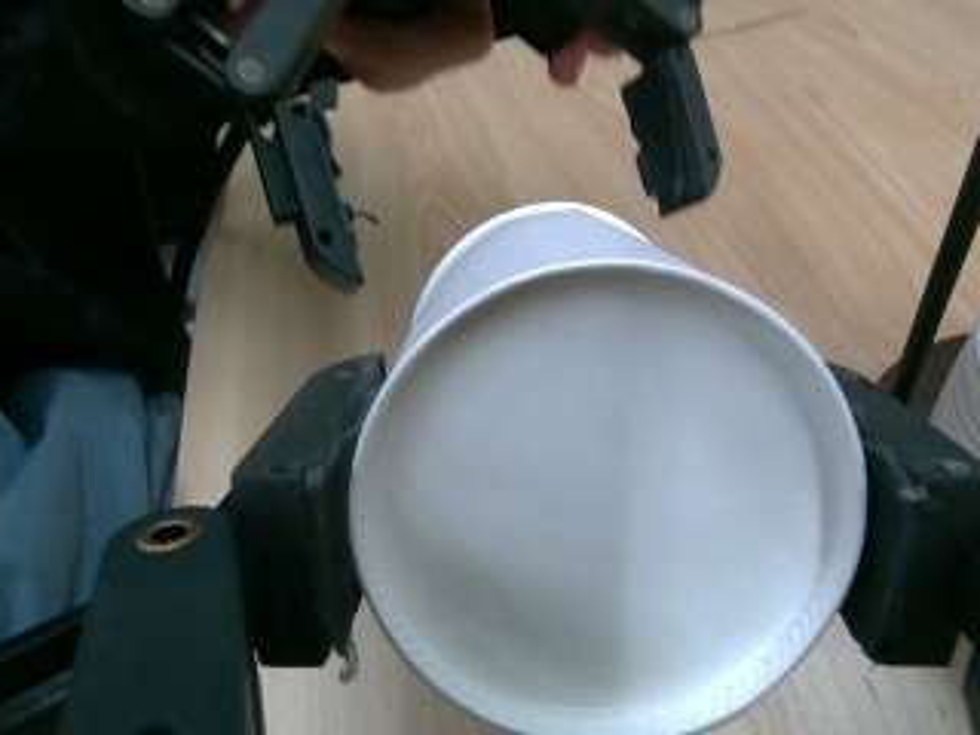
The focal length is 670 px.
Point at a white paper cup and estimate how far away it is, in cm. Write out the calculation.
Location: (610, 479)
Opposite edges: (394, 377), (822, 628)
Span in pixels = √((822 - 394)² + (628 - 377)²) = 496 px
Real span ≈ 5.3 cm
Depth = focal length × real span / span in pixels = 670 × 5.3 / 496 = 7.2 cm
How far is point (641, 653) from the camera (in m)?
0.074
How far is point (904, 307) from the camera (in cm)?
26.2
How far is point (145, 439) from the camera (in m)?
0.278
